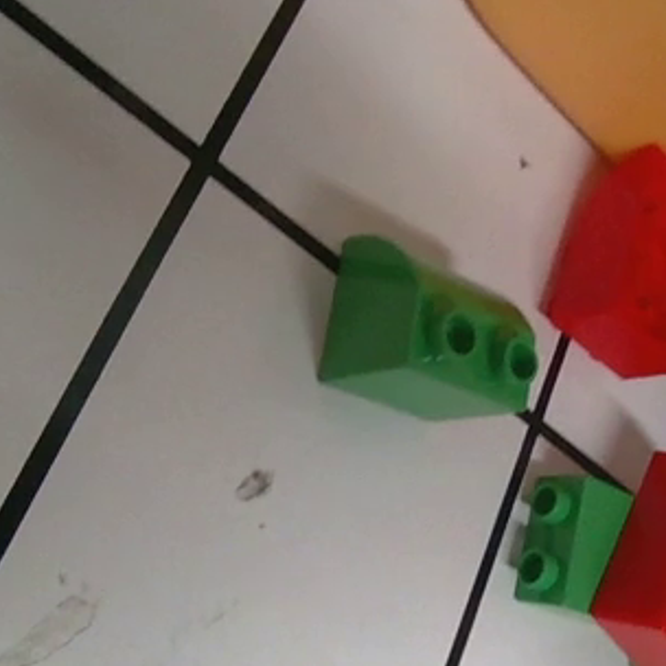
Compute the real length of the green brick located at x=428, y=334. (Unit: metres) 0.043 metres
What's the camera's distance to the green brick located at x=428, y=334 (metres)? 0.155 metres
